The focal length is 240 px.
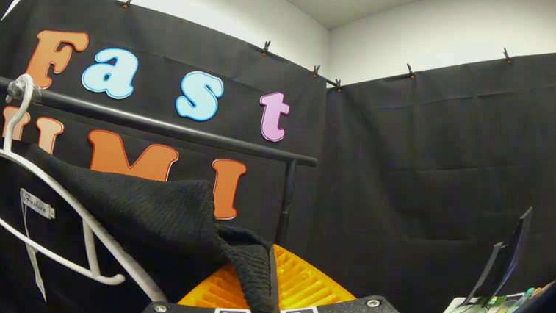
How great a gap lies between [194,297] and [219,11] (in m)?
2.127

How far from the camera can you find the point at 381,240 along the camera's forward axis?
103.8 centimetres

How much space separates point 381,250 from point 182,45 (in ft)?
4.957

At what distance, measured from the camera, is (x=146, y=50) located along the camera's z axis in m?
0.844

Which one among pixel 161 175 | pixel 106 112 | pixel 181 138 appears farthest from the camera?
pixel 161 175

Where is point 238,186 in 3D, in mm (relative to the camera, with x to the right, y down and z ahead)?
(-187, 163, 1105)

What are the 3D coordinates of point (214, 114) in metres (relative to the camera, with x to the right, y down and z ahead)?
(-0.289, -0.213, 1.031)

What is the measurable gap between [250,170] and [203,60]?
655mm

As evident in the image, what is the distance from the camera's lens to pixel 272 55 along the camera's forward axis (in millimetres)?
1286

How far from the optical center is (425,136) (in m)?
1.005

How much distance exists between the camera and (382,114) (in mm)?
1216

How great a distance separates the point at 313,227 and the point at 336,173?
0.382 metres

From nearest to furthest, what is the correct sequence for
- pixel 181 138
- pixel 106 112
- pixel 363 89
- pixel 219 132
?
1. pixel 106 112
2. pixel 181 138
3. pixel 219 132
4. pixel 363 89

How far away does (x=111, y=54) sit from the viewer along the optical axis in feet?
2.436

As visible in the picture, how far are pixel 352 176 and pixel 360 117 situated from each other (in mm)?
394

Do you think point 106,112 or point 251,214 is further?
point 251,214

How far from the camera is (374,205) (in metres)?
1.117

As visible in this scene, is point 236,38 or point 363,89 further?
point 363,89

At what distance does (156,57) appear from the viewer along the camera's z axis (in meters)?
0.870

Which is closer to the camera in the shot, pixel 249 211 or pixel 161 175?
pixel 161 175

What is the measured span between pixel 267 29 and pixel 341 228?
203.2 cm

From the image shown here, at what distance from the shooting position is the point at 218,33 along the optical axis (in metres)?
1.082

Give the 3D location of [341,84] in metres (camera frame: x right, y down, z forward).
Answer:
(0.454, -0.556, 1.529)
